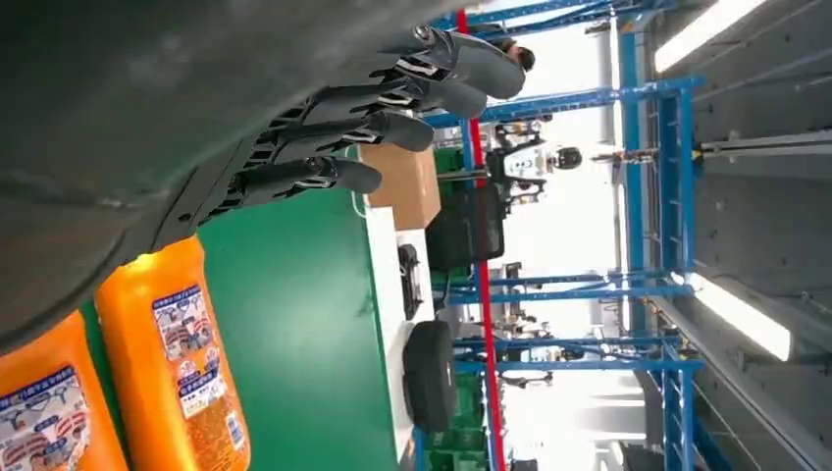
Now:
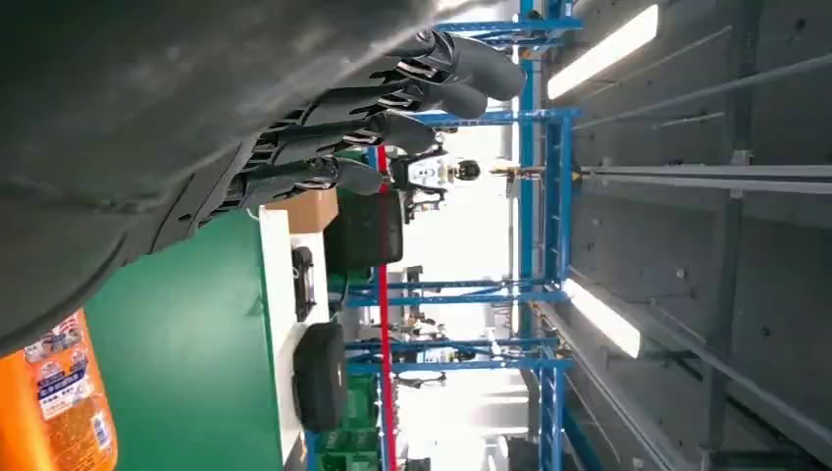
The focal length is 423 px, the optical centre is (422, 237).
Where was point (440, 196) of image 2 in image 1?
[538, 188]
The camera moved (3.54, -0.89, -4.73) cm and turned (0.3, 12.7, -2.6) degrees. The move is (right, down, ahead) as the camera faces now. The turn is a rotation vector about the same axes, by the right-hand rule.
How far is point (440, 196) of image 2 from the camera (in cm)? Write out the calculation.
Same point in image 1: (538, 188)
Lens distortion: small
With the camera's turn undone = (538, 188) rotated by (-0.3, -12.7, 2.6) degrees = (443, 195)
Disparity in x = 443 - 440 = 3 px, too small to triangulate
Depth ≈ 341.8 cm
